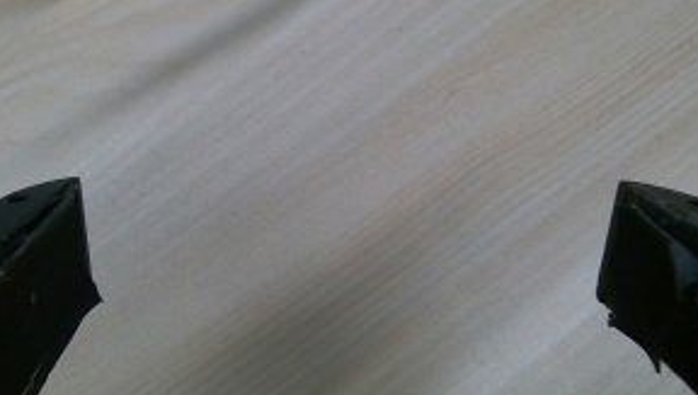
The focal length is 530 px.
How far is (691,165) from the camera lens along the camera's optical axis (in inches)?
6.61

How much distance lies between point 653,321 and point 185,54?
13.7 centimetres

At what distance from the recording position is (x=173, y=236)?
0.482ft

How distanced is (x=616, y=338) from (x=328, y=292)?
0.264 feet

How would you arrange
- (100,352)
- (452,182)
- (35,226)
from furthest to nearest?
(452,182), (100,352), (35,226)

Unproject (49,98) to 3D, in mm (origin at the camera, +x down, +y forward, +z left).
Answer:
(-30, 151, 92)

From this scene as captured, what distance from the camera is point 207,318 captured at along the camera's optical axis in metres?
0.143

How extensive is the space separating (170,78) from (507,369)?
12.8 centimetres

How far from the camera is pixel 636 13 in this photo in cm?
17.8

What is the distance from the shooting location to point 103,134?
15.1 cm

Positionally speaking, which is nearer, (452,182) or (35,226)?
(35,226)

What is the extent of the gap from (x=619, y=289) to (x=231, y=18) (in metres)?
0.130

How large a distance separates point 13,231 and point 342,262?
3.72 inches

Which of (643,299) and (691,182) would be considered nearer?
(643,299)

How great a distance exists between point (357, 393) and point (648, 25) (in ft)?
0.484

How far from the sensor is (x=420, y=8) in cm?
17.0

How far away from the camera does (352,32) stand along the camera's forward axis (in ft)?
0.544

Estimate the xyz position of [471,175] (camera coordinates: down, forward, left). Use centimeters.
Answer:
(-0.7, 16.0, -3.6)

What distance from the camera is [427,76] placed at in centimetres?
16.5

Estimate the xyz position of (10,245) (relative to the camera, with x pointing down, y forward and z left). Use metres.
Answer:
(0.007, 0.067, 0.045)

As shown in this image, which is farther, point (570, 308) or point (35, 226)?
point (570, 308)

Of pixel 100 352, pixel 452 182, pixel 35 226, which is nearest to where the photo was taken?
pixel 35 226

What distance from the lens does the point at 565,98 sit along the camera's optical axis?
0.169m
